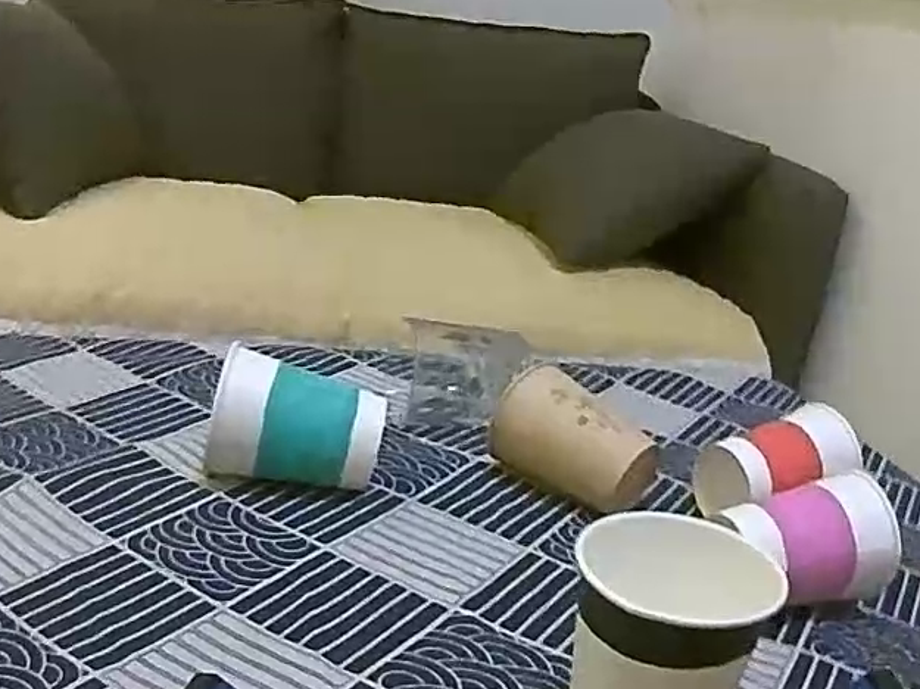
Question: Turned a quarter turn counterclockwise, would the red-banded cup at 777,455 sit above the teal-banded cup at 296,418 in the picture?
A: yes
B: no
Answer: A

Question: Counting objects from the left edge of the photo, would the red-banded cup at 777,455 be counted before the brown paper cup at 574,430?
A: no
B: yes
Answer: A

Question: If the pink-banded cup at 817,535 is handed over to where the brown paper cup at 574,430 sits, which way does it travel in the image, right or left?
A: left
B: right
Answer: A

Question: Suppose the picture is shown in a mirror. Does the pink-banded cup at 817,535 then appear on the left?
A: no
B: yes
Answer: B

